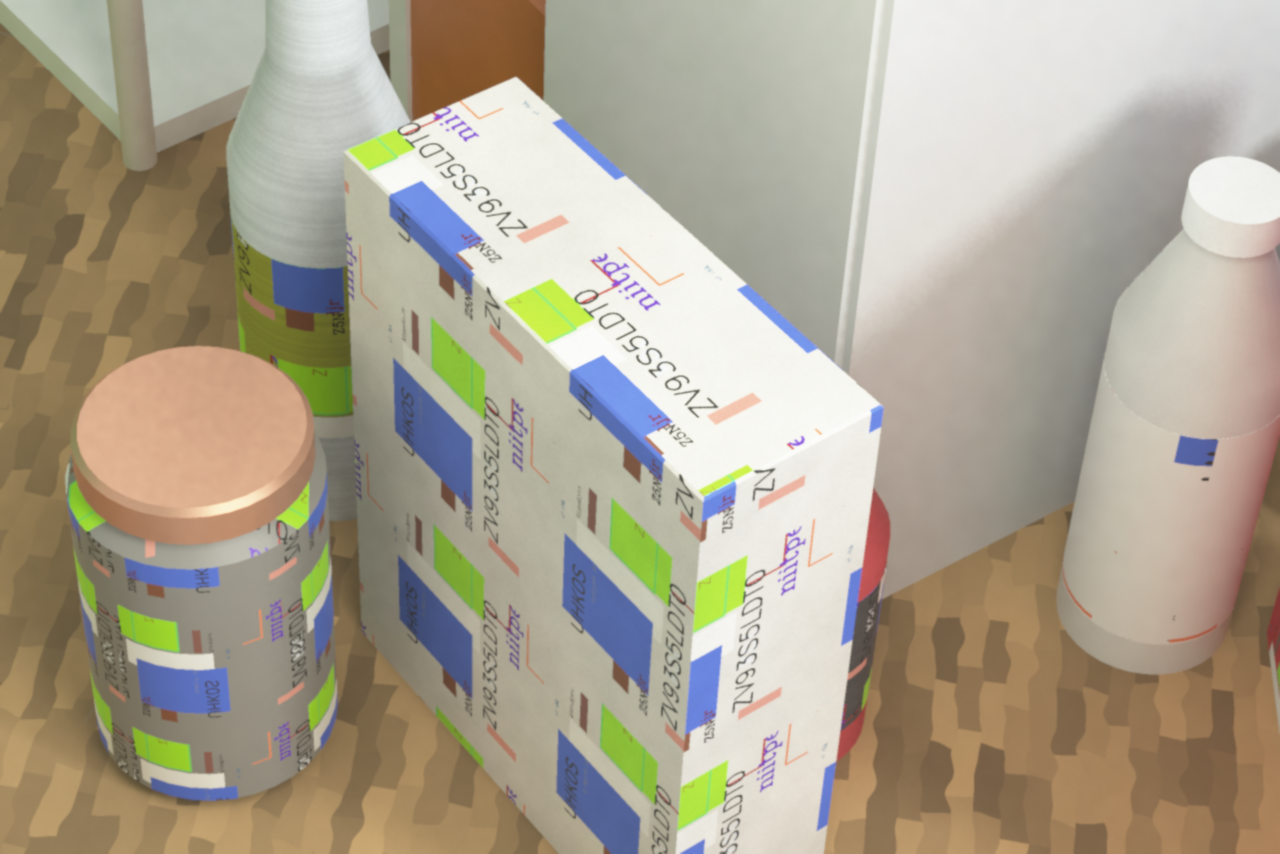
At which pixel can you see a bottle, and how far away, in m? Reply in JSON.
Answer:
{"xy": [1181, 434], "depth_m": 0.922}

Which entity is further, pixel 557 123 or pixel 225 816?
pixel 225 816

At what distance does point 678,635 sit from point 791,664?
0.159 ft

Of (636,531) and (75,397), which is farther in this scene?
(75,397)

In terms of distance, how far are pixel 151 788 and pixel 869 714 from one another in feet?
0.749

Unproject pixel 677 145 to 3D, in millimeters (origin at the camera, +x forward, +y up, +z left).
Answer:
(951, 87, -12)

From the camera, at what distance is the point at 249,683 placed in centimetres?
90.6

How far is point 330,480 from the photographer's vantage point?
101.9 centimetres

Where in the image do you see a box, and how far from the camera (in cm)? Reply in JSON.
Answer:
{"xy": [598, 491], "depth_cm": 81.0}

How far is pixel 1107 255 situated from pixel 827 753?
193mm

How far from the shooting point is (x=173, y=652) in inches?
35.09

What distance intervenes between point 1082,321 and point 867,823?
175 millimetres

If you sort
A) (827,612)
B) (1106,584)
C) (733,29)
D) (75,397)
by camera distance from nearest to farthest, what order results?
(827,612) → (733,29) → (1106,584) → (75,397)

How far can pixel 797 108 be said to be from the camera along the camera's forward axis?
2.892ft

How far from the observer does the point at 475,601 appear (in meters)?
0.909

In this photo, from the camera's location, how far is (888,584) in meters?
1.014

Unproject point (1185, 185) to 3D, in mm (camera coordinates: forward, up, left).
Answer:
(968, 76, -173)

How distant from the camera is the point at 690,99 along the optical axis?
93.3 centimetres

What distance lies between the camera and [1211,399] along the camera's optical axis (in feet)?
2.985
